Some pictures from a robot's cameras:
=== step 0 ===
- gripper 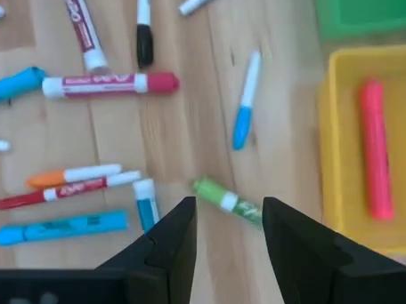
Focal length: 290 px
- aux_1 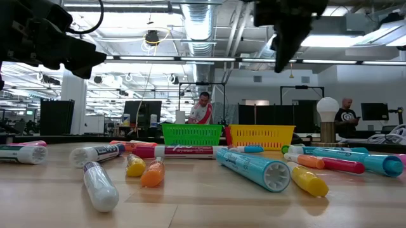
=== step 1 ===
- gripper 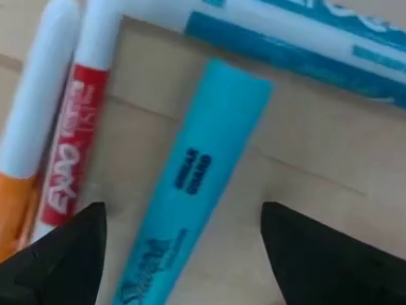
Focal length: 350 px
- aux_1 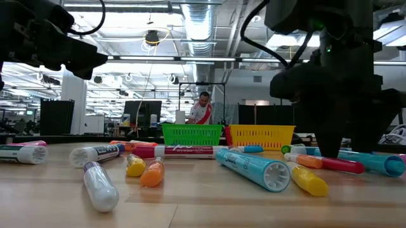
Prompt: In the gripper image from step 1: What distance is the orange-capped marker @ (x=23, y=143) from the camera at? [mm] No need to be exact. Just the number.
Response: 90

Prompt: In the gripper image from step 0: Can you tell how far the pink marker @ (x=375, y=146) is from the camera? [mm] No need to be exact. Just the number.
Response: 248

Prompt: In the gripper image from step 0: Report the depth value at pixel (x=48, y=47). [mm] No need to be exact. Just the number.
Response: 272

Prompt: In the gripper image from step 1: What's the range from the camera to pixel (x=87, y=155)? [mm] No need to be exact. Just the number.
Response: 97

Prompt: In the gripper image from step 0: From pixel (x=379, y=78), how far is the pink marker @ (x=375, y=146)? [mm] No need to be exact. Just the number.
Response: 60

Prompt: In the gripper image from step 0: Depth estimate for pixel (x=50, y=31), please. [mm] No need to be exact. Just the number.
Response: 272

